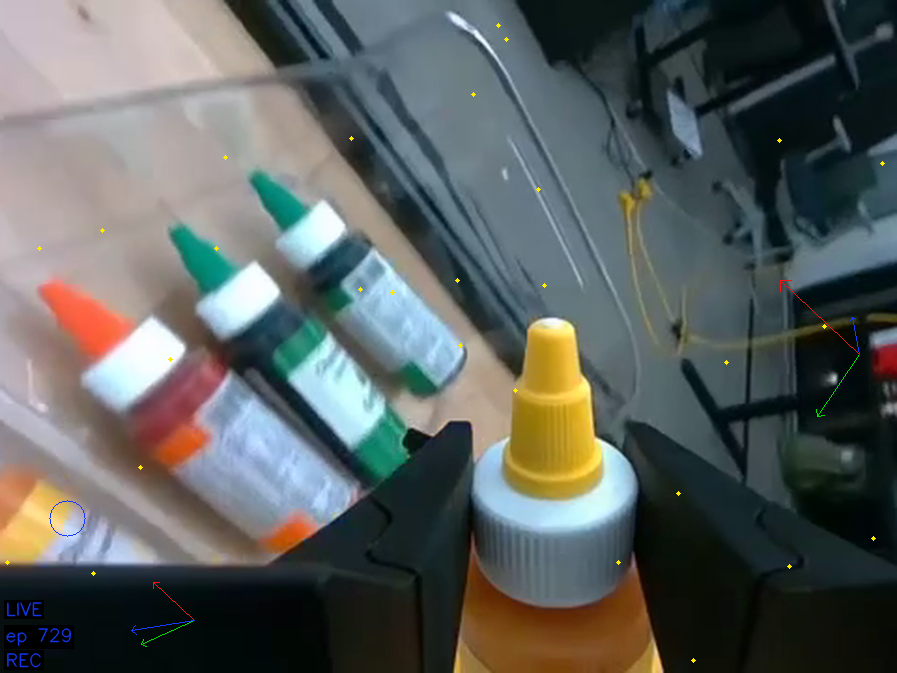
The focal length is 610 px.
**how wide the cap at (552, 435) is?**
0.023 m.

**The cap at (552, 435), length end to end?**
0.041 m.

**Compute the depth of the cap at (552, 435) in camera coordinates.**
0.085 m.

